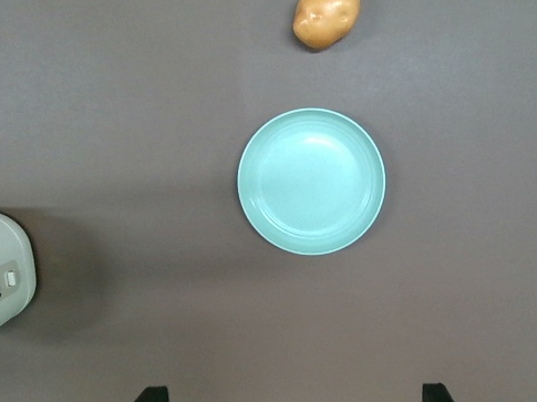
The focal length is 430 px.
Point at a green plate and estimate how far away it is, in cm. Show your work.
Position in the image: (311, 168)
Opposite edges: (238, 181), (384, 181)
Apparent span = 384 - 238 = 146 px
True span ≈ 19.8 cm
Distance = focal length × true span / apparent span = 430 × 19.8 / 146 = 58.3 cm
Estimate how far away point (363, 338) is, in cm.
65.9
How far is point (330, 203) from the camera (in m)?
0.59
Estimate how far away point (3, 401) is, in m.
0.67
